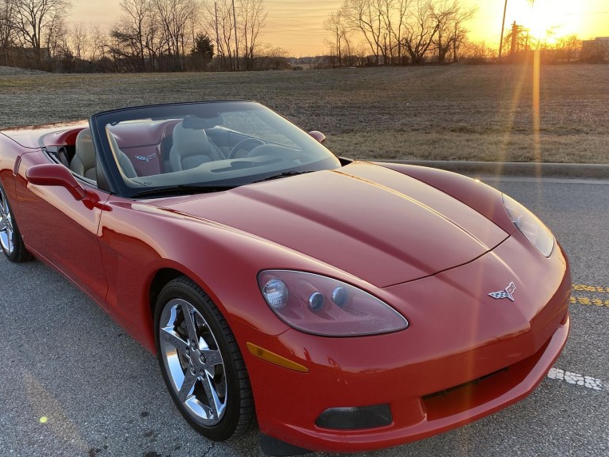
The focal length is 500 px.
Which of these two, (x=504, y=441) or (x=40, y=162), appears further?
(x=40, y=162)

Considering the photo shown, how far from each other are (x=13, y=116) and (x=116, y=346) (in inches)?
646

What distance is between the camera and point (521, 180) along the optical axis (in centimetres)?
647

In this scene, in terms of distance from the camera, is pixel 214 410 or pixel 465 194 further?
pixel 465 194

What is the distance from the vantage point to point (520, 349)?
1.81 m

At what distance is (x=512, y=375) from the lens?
6.15 ft

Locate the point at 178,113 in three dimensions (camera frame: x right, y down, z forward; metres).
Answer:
(-0.83, -0.75, 3.25)

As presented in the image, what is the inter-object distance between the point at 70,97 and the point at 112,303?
23546mm

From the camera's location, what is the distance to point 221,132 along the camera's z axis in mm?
3393

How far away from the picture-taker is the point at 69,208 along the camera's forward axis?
2.87 meters

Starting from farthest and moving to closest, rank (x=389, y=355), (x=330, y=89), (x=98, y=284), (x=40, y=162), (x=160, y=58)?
(x=160, y=58), (x=330, y=89), (x=40, y=162), (x=98, y=284), (x=389, y=355)

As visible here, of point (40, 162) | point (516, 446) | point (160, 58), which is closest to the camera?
point (516, 446)

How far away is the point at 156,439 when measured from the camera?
6.95 ft

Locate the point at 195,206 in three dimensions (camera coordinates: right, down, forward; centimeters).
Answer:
(-52, -10, 237)

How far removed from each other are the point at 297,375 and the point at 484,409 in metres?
0.66

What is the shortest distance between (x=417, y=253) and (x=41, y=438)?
1776 millimetres

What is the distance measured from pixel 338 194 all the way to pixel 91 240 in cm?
134

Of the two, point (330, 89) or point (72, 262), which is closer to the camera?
point (72, 262)

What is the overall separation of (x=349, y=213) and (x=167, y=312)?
93 cm

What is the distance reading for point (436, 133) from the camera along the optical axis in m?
10.2

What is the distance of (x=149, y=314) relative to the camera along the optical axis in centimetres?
230

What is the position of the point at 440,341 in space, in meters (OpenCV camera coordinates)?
(0.45, 0.37, 1.67)

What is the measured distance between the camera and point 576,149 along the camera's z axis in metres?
7.82
